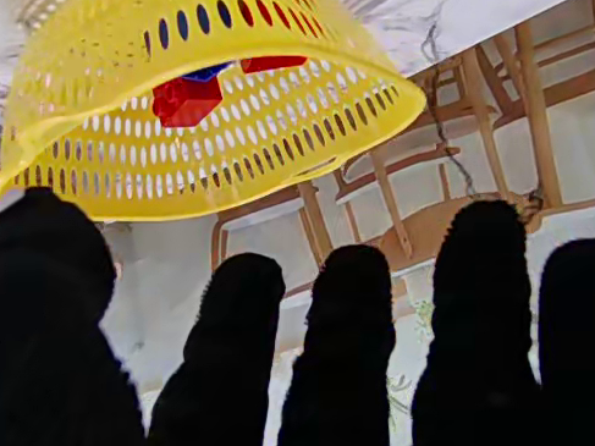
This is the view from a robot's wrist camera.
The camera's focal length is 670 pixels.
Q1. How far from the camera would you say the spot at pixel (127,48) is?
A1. 21.3 centimetres

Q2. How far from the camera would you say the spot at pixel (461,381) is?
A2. 11.1 centimetres

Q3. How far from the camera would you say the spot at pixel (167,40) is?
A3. 20.8 centimetres

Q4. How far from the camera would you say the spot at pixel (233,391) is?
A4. 12.6 centimetres

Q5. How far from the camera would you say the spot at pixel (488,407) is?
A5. 10.7 centimetres

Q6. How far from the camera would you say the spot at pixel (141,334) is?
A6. 92.2 centimetres

